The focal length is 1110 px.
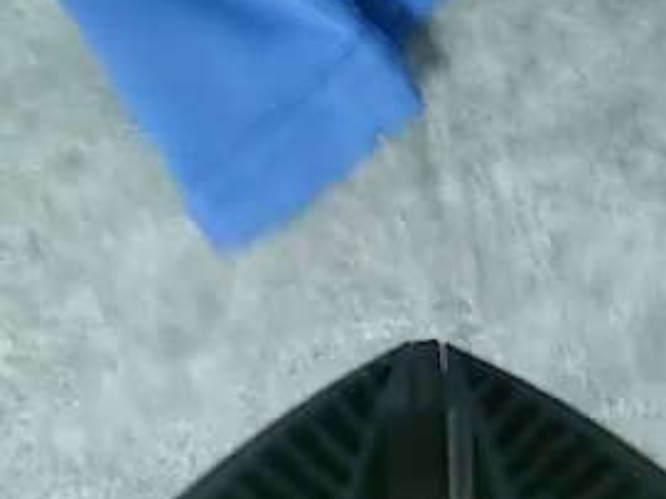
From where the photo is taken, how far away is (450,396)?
0.124m

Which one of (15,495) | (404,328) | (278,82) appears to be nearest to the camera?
(278,82)

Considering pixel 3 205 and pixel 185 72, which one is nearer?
pixel 185 72

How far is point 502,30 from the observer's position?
0.733 ft

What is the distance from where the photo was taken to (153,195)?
251 mm

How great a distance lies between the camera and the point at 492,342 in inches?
9.49

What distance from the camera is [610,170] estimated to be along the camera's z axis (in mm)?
225

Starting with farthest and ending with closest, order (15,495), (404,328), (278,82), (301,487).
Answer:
(15,495), (404,328), (278,82), (301,487)

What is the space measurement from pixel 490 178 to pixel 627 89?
0.113ft

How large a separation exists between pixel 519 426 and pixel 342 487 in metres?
0.021

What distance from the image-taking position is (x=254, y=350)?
0.255 meters

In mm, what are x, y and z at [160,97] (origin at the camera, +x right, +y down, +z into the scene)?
(-33, -30, 221)

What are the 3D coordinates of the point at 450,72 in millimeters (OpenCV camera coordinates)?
(24, -37, 228)

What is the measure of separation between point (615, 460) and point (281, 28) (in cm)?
13.0

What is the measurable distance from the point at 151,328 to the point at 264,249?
33 millimetres

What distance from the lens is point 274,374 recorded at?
25.5cm

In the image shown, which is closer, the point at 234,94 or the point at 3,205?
the point at 234,94

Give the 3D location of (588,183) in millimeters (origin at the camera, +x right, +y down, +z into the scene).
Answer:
(53, -14, 227)

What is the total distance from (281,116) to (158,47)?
0.026 meters

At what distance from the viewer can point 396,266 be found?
0.793ft

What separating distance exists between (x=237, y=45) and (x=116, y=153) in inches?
1.88

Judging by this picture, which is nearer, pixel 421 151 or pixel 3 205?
pixel 421 151

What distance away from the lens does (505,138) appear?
229 millimetres
